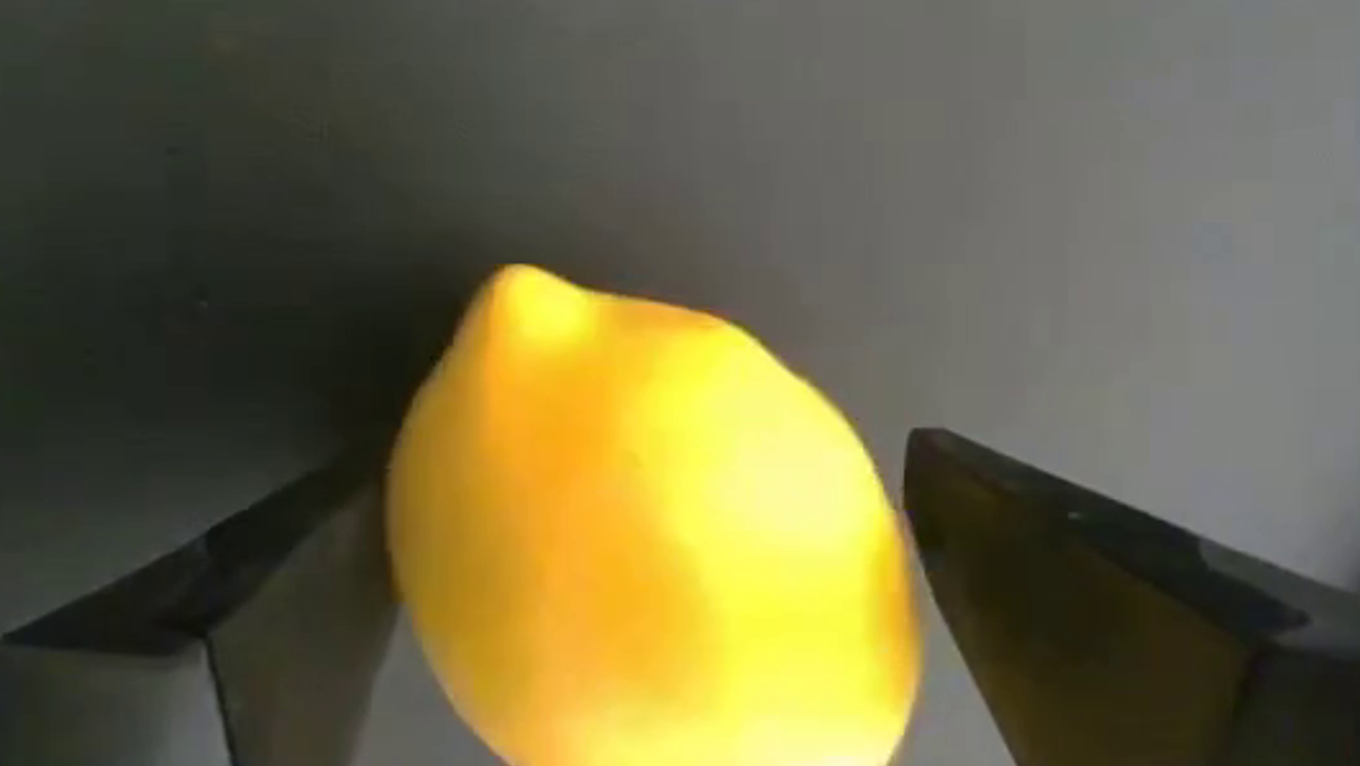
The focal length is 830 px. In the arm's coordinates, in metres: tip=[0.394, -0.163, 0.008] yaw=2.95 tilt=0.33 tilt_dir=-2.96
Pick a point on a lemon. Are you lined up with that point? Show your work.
Lemon: at (641, 526)
Going straight down, the gripper lands at: (663, 460)
Gap right in the picture ≈ -0.015 m
Gap up in the picture ≈ 0.007 m (measured parallel to the ground, though from here the point appears below the landing spot)
Picture right, in the arm's axes = (cos(yaw), sin(yaw)) = (cos(2.95), sin(2.95)) = (-0.982, 0.190)
Picture up, in the arm's axes = (-sin(yaw), cos(yaw)) = (-0.190, -0.982)
Move = gap right * picture right + gap up * picture up = -0.015 * (-0.982, 0.190) + 0.007 * (-0.190, -0.982) = (0.013, -0.010) m
Goal = tip + move = (0.394, -0.163) + (0.013, -0.010) = (0.407, -0.173) m
Distance to move = sqrt(0.013^2 + (-0.010)^2) = 0.016 m
Lined up (within 0.02 m)? 0.016 < 0.02, so yes
